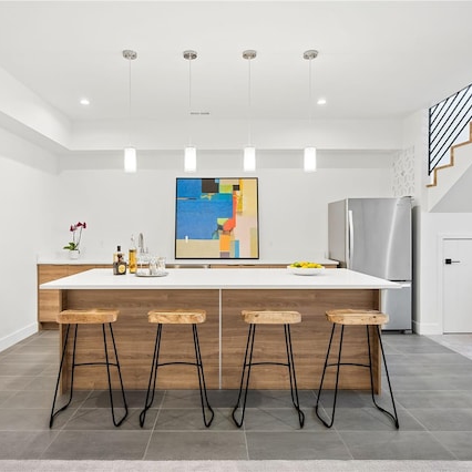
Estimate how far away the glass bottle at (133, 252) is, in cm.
361.3
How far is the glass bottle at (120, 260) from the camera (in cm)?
334.4
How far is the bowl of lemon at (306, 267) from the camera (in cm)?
339.7
